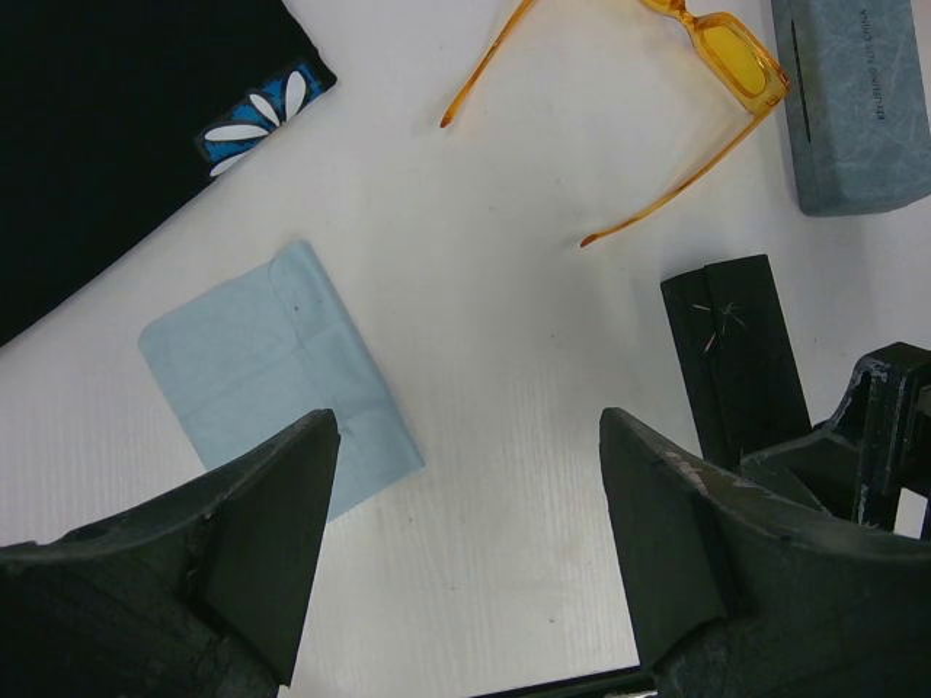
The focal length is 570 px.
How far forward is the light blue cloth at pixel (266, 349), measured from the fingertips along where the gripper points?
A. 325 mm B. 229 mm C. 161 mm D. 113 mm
D

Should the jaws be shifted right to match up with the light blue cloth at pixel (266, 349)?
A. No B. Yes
A

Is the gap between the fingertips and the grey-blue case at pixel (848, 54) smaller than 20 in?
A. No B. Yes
B

